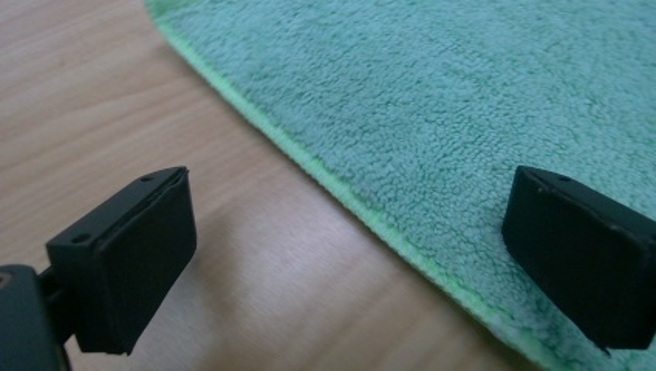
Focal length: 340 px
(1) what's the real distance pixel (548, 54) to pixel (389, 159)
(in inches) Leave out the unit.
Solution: 2.9
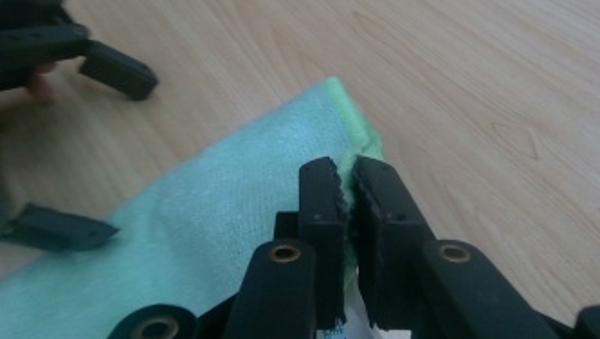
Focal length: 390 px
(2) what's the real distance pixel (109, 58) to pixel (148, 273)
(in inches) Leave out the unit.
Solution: 4.8
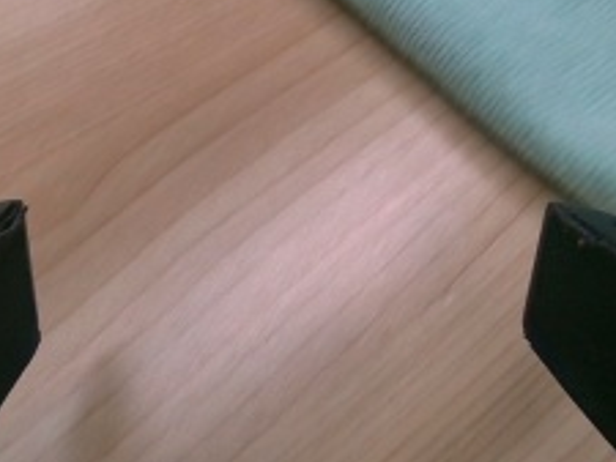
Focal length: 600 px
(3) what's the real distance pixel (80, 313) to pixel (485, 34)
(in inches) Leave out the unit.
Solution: 5.2
